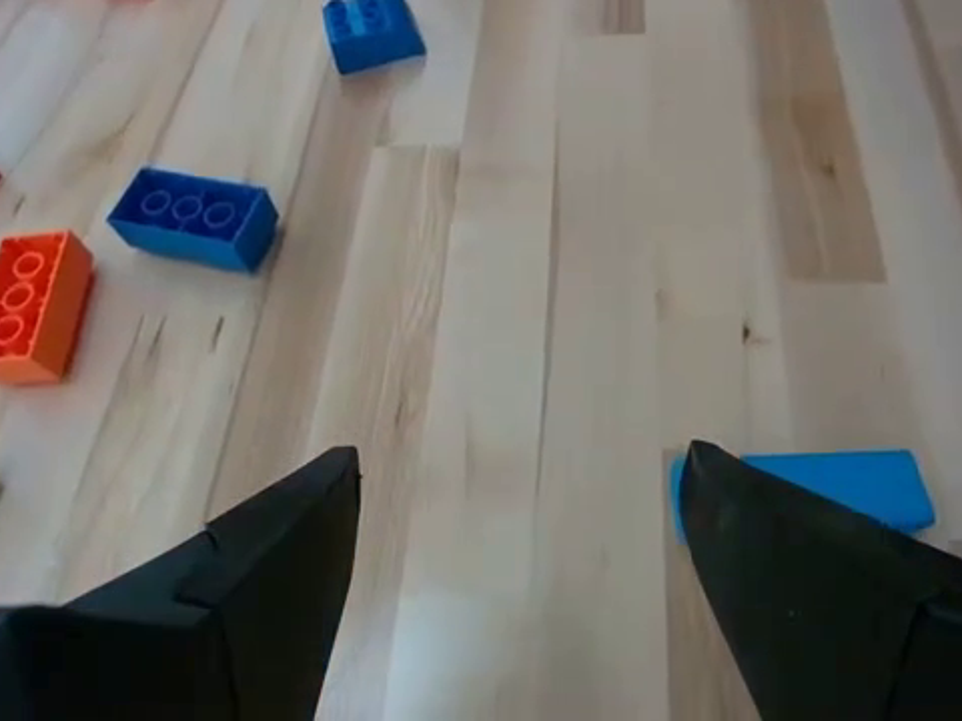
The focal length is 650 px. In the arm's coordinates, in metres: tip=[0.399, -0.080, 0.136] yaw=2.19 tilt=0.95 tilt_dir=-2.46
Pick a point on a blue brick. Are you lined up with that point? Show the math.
Blue brick: pixel (866, 479)
Going straight down, the gripper lands at: (521, 634)
Error right in the image ≈ 0.112 m
Error up in the image ≈ 0.040 m
Image right, in the arm's axes = (cos(yaw), sin(yaw)) = (cos(2.19), sin(2.19)) = (-0.580, 0.814)
Image up, in the arm's axes = (-sin(yaw), cos(yaw)) = (-0.814, -0.580)
Move = error right * image right + error up * image up = 0.112 * (-0.580, 0.814) + 0.040 * (-0.814, -0.580) = (-0.098, 0.068) m
Goal = tip + move = (0.399, -0.080) + (-0.098, 0.068) = (0.301, -0.012) m
Length of the move = sqrt((-0.098)^2 + 0.068^2) = 0.119 m
Lined up (within 0.02 m)? 0.119 >= 0.02, so no
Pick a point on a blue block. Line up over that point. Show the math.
Blue block: pixel (195, 219)
Going straight down, the gripper lands at: (521, 634)
Error right in the image ≈ -0.131 m
Error up in the image ≈ 0.163 m
Image right, in the arm's axes = (cos(yaw), sin(yaw)) = (cos(2.19), sin(2.19)) = (-0.580, 0.814)
Image up, in the arm's axes = (-sin(yaw), cos(yaw)) = (-0.814, -0.580)
Move = error right * image right + error up * image up = -0.131 * (-0.580, 0.814) + 0.163 * (-0.814, -0.580) = (-0.057, -0.201) m
Goal = tip + move = (0.399, -0.080) + (-0.057, -0.201) = (0.342, -0.281) m
Length of the move = sqrt((-0.057)^2 + (-0.201)^2) = 0.209 m
Already lined up (within 0.02 m)? 0.209 >= 0.02, so no
